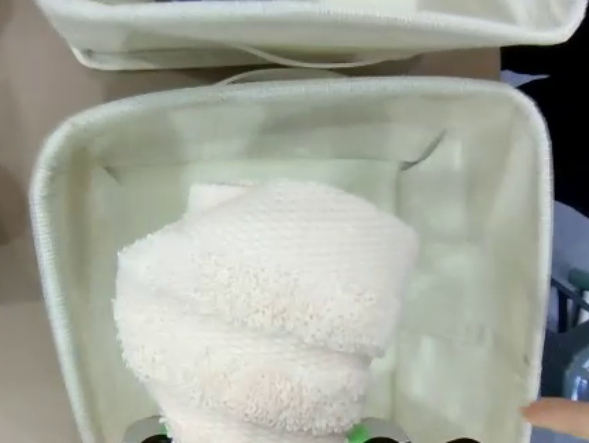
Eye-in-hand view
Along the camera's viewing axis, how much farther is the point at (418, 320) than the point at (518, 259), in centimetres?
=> 7.9cm
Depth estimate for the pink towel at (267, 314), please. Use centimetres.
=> 9.7cm
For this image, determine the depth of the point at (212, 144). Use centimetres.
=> 24.9cm
